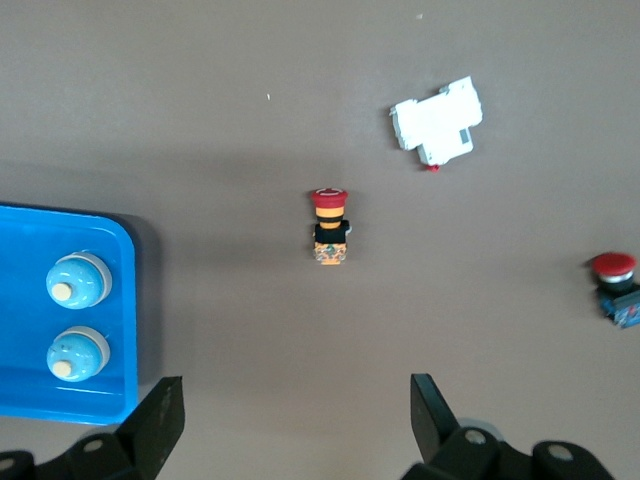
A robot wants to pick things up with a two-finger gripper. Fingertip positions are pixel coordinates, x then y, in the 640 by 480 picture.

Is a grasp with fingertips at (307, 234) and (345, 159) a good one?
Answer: No

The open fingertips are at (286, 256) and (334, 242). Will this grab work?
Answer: No

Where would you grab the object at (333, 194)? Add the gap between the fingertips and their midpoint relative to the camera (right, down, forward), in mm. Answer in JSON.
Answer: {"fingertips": [[305, 224], [359, 223]], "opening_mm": 59, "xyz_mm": [11, -19, 419]}

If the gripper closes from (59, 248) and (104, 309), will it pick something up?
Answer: Yes

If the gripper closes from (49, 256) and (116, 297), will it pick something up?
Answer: Yes

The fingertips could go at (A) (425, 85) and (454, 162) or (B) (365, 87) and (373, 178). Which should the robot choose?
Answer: A

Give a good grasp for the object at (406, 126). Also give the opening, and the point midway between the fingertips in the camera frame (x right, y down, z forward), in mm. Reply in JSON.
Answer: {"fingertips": [[435, 81], [435, 173]], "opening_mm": 90, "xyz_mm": [115, -114, 391]}

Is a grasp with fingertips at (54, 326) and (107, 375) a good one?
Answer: Yes

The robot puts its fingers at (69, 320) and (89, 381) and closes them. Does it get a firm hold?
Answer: Yes

